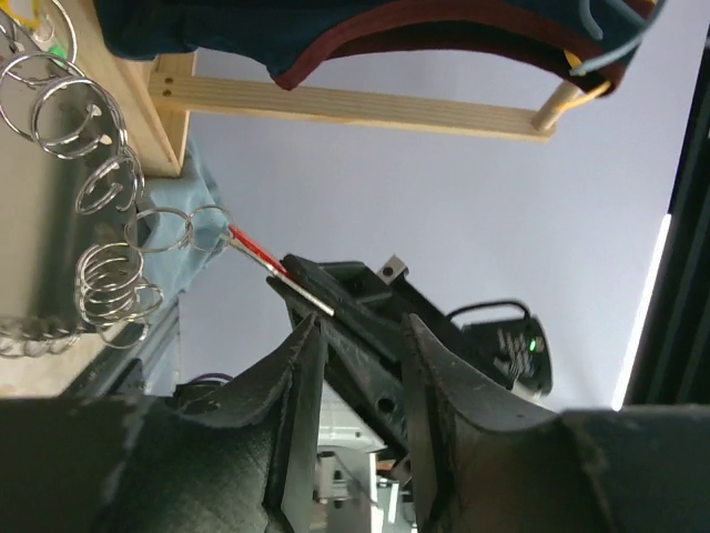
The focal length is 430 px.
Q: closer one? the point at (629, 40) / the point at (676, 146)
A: The point at (629, 40)
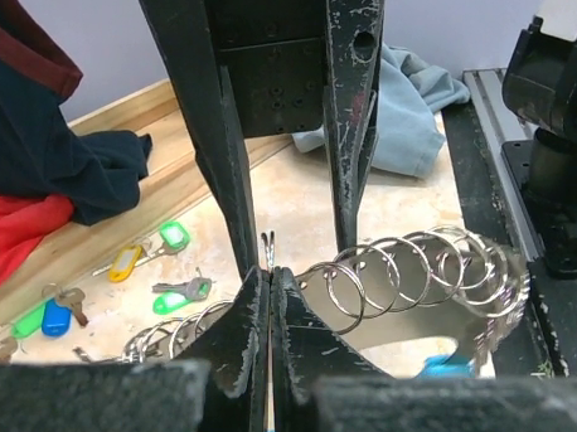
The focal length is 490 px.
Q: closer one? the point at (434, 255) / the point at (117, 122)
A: The point at (434, 255)
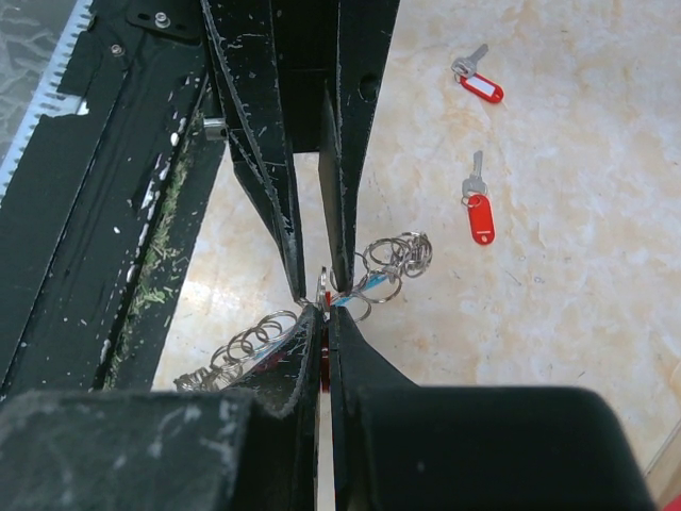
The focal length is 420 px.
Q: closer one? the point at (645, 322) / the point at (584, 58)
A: The point at (645, 322)
